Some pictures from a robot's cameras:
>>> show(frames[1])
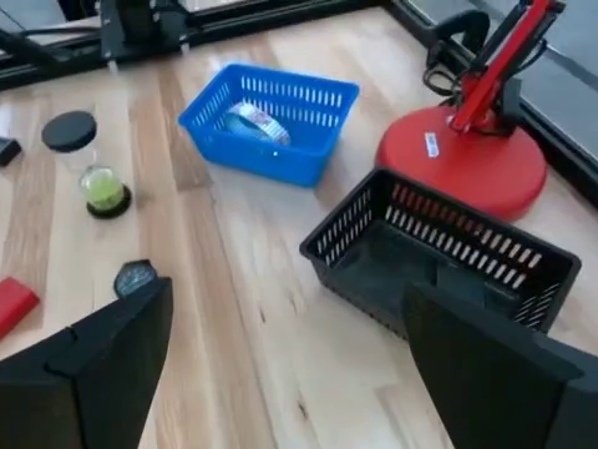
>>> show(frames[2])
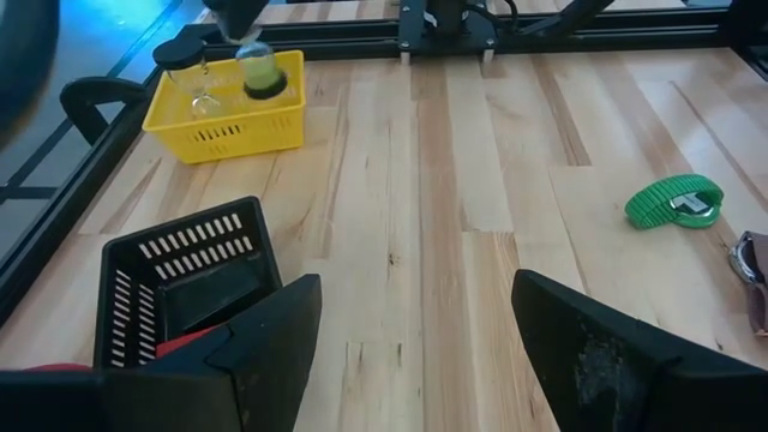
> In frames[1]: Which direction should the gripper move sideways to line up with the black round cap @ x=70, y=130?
Left
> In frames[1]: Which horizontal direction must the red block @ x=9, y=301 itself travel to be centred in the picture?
Right
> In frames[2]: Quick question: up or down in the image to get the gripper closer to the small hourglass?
Up
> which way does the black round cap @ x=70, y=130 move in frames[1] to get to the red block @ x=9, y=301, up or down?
Down
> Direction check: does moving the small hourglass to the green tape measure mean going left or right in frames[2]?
Right
